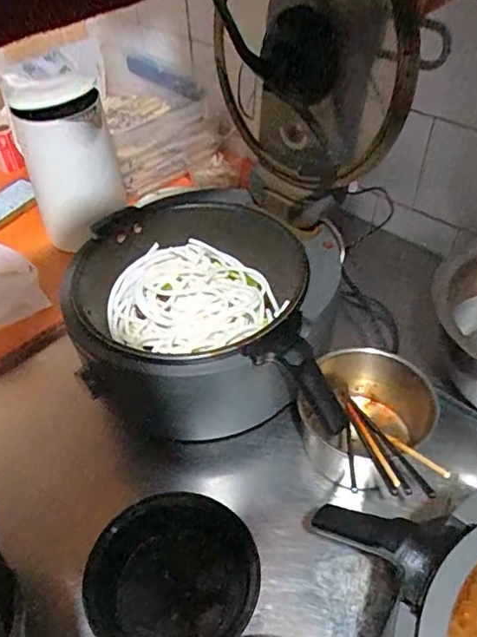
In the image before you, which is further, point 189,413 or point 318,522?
point 189,413

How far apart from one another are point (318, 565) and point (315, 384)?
19.3cm

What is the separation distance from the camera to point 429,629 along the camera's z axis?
0.371m

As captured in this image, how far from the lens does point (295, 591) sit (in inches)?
21.55

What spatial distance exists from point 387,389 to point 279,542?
9.44 inches

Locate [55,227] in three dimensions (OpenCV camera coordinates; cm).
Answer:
(-30.5, -15.0, 91.4)

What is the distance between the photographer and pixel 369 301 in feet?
2.772

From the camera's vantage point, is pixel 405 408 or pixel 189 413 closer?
pixel 189 413

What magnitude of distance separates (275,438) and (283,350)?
18.3cm

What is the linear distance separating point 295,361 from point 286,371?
0.029m

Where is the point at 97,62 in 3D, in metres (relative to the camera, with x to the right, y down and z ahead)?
(-0.312, -0.564, 1.235)

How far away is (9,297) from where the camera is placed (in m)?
0.808

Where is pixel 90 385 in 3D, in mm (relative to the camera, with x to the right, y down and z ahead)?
(-168, 77, 609)

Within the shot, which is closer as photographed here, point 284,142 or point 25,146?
point 284,142

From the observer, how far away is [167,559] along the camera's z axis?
1.844ft

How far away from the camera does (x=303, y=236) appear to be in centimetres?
68.6

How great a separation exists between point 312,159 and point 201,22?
1.754 feet

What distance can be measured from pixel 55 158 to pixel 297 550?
0.667m

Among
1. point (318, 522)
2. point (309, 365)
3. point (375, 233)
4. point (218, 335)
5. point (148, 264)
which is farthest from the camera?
point (375, 233)

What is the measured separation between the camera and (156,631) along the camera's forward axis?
52.5 centimetres

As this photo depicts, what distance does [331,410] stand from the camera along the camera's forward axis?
57.9cm

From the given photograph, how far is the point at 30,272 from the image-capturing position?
86.3 cm

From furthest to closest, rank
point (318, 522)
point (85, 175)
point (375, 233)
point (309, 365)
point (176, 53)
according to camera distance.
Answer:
point (176, 53) > point (375, 233) > point (85, 175) > point (309, 365) > point (318, 522)
